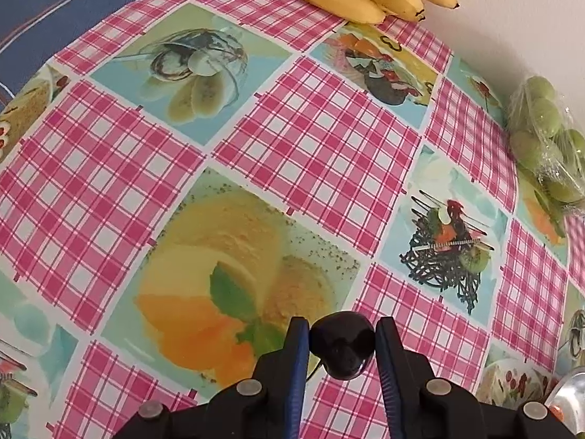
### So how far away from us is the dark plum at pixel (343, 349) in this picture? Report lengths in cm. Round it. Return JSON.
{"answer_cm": 11}

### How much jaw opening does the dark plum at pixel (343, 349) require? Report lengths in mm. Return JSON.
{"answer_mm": 24}

